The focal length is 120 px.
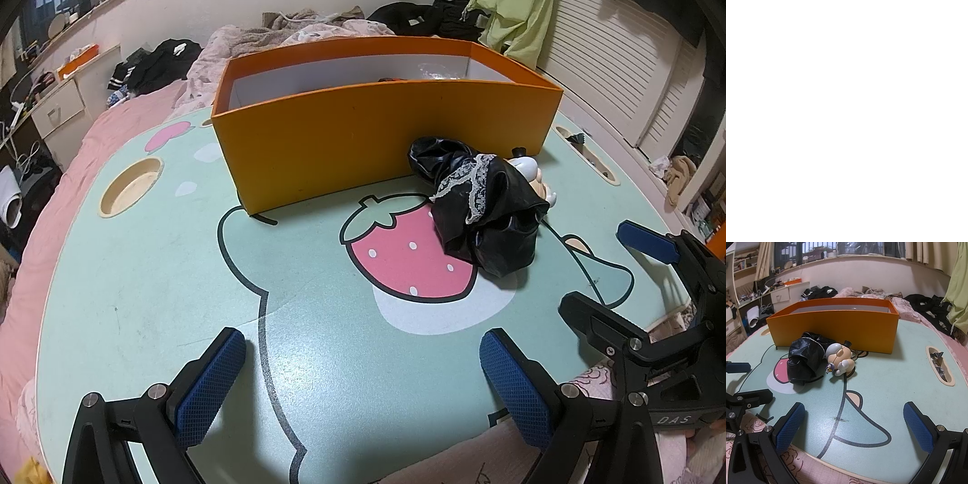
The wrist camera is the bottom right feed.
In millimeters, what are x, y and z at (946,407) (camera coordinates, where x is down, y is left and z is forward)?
(56, -129, 103)

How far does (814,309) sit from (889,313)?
0.226m

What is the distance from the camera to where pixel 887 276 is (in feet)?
3.309

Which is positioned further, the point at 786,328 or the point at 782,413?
the point at 786,328

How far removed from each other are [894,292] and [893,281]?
0.458 ft

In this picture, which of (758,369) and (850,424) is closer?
(850,424)

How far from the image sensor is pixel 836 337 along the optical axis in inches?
7.86

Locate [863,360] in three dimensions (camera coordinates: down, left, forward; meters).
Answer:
(-0.004, -0.026, 0.191)

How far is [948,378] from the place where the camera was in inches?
5.44

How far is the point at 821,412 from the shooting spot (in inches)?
4.96

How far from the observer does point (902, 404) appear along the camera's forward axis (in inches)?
4.87

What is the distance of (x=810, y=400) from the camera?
0.458 ft

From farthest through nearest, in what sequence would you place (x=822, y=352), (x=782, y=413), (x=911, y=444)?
(x=822, y=352) > (x=782, y=413) > (x=911, y=444)

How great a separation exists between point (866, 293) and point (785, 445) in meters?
1.435

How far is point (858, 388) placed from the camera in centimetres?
14.9

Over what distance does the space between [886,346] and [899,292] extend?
51.92 inches

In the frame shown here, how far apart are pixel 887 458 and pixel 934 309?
4.481 feet

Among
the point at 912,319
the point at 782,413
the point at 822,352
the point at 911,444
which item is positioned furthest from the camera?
the point at 912,319

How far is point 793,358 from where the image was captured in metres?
0.141

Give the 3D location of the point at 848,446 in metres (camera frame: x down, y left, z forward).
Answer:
(0.082, 0.000, 0.094)

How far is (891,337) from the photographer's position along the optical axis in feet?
0.584

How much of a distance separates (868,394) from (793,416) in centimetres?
9.3
